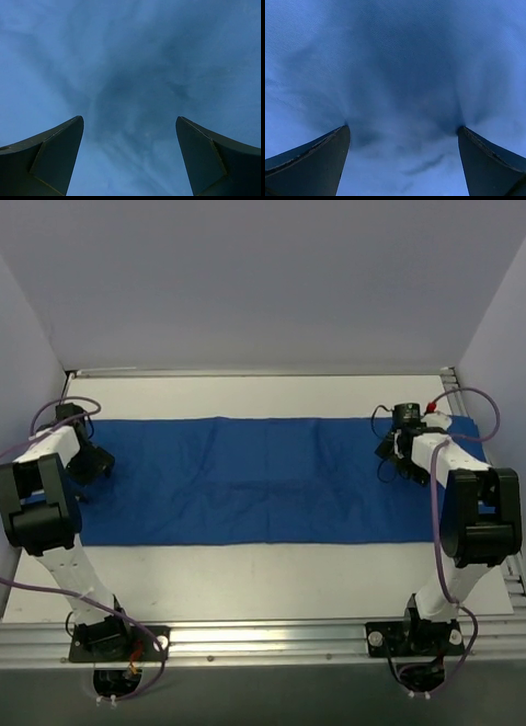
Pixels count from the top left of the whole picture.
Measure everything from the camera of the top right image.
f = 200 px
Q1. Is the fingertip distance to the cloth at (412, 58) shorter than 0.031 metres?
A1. No.

